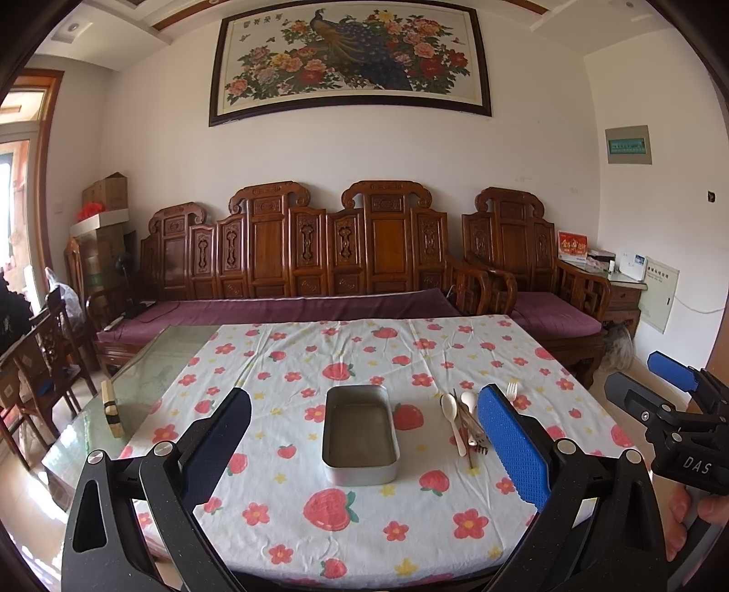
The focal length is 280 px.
closer: the flowered cloth seen at [365, 538] or pixel [418, 124]	the flowered cloth seen at [365, 538]
